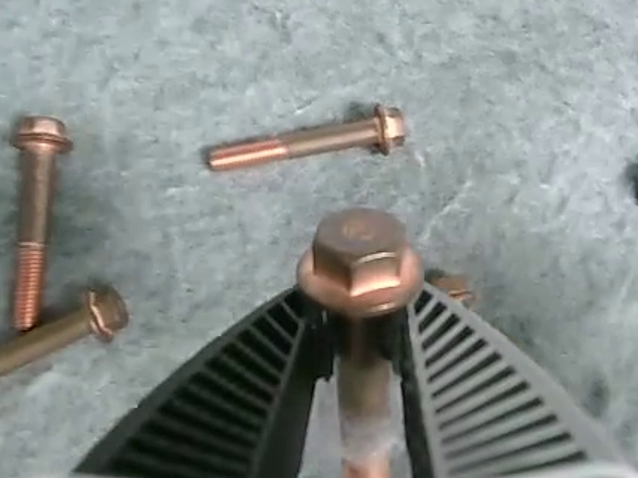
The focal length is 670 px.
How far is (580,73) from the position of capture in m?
0.281

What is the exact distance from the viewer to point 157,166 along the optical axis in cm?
25.8

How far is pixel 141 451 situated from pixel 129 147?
18.6cm

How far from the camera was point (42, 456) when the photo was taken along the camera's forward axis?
0.232 meters

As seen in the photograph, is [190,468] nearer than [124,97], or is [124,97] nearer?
[190,468]

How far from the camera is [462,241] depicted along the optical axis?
10.19 inches

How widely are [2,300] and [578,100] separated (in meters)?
0.235

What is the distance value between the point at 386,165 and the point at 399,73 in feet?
0.136

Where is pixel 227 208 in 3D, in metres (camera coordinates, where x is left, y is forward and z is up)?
(0.034, 0.257, 0.012)

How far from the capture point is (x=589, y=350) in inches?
9.98

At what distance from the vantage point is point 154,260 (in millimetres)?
250

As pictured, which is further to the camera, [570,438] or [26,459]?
[26,459]

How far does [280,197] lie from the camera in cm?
25.9

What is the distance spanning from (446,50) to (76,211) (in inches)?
6.31

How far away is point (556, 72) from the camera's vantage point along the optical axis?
28.0 centimetres

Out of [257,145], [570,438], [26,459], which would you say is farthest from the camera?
[257,145]

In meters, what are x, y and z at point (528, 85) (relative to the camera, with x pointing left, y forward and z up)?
(-0.089, 0.277, 0.065)

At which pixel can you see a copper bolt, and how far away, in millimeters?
(359, 262), 113 millimeters
